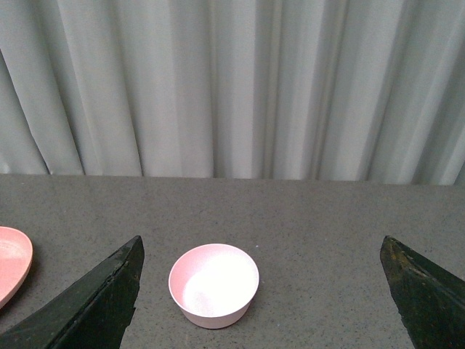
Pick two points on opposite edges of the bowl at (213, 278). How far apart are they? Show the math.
True size ≈ 12.0 cm
Opposite edges: (192, 321), (231, 246)
Size in the image = √((231 − 192)² + (321 − 246)²) = 85 px
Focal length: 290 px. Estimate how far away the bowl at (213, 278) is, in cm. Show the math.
Depth = focal length × true size ÷ size in the image = 290 × 12.0 ÷ 85 = 40.9 cm
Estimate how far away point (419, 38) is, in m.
0.576
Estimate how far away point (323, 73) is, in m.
0.595
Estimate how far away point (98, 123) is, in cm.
62.4
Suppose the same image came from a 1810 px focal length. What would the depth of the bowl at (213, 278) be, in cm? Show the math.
Depth = focal length × true size ÷ size in the image = 1810 × 12.0 ÷ 85 = 255.5 cm
